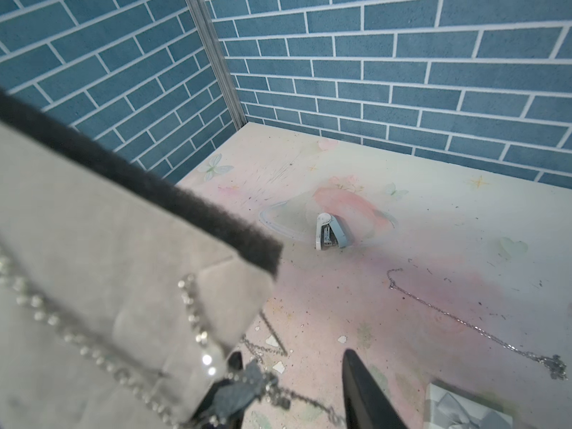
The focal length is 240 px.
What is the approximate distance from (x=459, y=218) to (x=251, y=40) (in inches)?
24.31

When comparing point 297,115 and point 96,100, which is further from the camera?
point 297,115

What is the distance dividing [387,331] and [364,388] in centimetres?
30.4

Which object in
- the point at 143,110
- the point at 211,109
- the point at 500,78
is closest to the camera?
the point at 500,78

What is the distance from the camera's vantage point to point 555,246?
14.09 inches

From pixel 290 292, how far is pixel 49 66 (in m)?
0.60

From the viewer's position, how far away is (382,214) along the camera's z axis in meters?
0.46

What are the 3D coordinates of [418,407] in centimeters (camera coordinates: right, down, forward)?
(15.5, 21.1, 27.5)

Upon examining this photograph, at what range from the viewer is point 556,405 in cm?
25.3

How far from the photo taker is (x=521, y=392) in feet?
0.87

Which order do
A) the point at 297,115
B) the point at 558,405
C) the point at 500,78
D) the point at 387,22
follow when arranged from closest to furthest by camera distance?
the point at 558,405 < the point at 500,78 < the point at 387,22 < the point at 297,115

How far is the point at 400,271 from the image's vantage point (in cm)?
38.2

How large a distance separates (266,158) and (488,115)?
0.47 meters

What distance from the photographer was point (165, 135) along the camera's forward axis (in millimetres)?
676

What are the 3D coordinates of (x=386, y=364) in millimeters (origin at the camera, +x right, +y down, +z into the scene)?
(131, 182, 308)

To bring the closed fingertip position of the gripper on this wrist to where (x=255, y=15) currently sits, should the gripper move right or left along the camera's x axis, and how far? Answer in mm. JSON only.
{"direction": "left", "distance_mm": 73}

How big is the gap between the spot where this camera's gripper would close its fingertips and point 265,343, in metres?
0.29

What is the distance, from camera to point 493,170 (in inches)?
19.00

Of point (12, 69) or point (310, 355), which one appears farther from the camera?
point (12, 69)

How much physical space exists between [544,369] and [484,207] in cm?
24.2

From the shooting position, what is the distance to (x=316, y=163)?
23.54 inches

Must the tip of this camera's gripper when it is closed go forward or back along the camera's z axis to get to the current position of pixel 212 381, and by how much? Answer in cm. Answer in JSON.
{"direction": "back", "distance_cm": 4.4}

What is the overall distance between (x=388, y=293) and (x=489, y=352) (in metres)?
0.13

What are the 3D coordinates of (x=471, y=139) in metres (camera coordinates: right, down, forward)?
(0.360, -0.135, 0.471)

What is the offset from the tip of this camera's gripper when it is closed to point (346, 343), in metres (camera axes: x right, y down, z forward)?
(0.084, 0.114, 0.239)

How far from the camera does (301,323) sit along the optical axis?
14.24 inches

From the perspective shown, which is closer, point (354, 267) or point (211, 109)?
point (354, 267)
